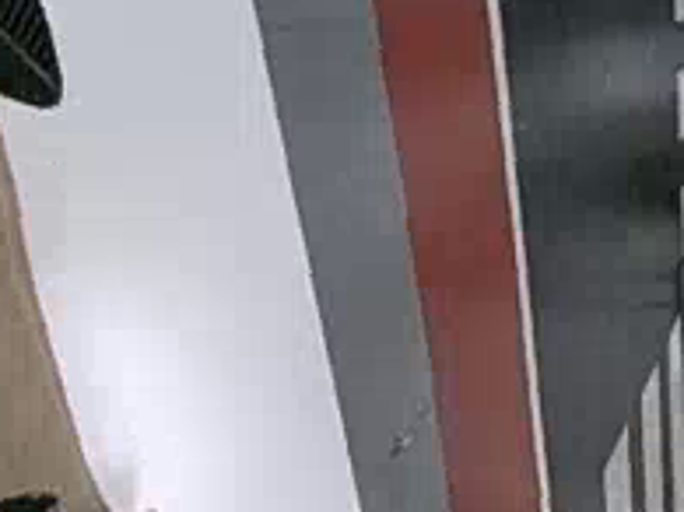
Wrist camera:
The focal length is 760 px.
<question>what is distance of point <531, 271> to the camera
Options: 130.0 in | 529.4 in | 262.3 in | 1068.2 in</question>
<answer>130.0 in</answer>
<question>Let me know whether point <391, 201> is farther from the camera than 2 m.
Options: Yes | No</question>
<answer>Yes</answer>
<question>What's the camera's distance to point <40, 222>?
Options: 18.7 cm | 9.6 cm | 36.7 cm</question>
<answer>36.7 cm</answer>
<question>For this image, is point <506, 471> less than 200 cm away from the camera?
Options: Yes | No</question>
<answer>No</answer>
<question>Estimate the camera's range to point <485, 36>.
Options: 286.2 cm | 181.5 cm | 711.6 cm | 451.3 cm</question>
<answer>286.2 cm</answer>
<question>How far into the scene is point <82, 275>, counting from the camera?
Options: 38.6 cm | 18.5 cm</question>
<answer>38.6 cm</answer>
